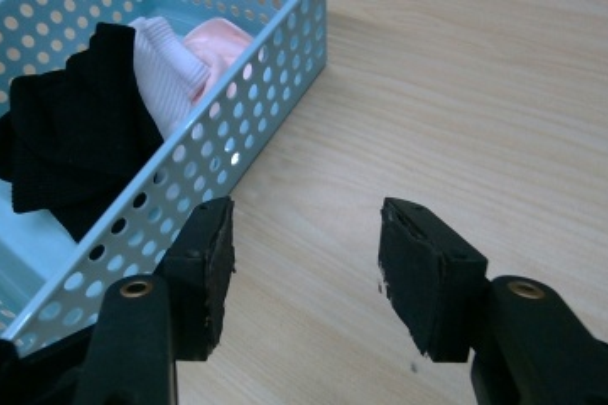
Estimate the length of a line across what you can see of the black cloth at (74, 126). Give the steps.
True span ~ 12.8 cm
Edge pixels: (12, 200), (133, 58)
Span in pixels = sqrt((133 - 12)**2 + (200 - 58)**2) = 187 px
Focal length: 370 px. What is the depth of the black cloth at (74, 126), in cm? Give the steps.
Depth = focal length * true span / span in pixels = 370 * 12.8 / 187 = 25.3 cm
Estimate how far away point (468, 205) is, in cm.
21.6
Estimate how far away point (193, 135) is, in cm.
18.5
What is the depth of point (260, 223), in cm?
23.3
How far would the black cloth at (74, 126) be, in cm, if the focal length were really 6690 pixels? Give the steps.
Depth = focal length * true span / span in pixels = 6690 * 12.8 / 187 = 457.9 cm
